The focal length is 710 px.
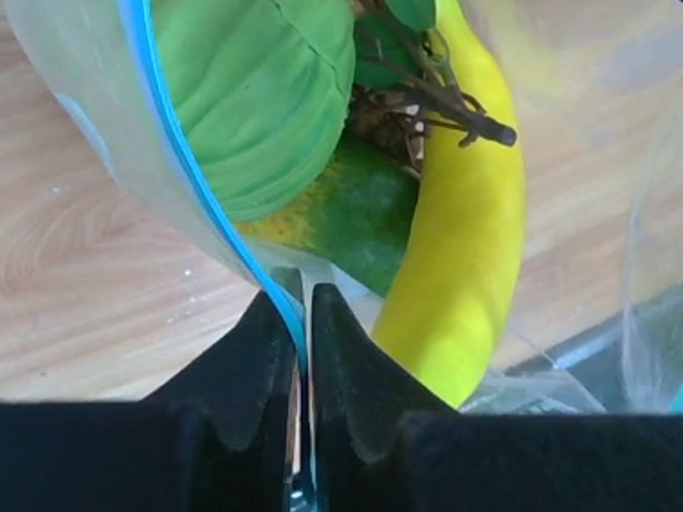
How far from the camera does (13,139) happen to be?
0.301m

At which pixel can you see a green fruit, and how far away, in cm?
(251, 65), 17.2 cm

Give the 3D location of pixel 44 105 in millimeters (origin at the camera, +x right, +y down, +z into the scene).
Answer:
(-133, -67, 303)

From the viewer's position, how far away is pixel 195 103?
0.169m

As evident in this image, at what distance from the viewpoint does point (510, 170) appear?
23.8cm

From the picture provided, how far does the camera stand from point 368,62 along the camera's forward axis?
22.4 centimetres

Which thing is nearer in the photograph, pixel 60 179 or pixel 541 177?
pixel 60 179

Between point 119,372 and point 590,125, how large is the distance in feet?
1.062

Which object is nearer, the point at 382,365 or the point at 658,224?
the point at 382,365

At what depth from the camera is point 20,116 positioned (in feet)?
0.983

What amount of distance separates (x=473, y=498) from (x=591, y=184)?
46.7 cm

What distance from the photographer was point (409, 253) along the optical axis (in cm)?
23.1

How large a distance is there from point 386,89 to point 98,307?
0.188 m

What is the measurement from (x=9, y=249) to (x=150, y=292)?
6.9 cm

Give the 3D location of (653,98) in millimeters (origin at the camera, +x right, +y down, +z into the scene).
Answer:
(210, -107, 476)

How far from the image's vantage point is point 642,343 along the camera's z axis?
53.4 centimetres

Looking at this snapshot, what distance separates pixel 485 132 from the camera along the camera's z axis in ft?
0.756
